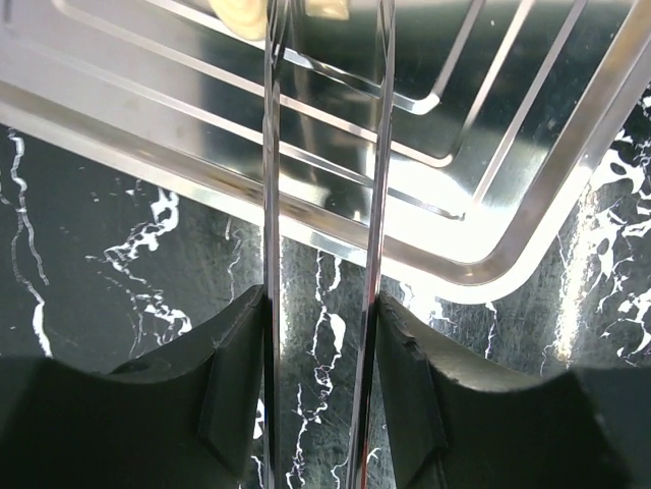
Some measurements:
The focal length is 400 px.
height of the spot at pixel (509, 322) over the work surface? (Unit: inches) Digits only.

0.0

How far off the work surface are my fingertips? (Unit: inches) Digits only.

3.3

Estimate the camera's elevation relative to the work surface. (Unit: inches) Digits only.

8.6

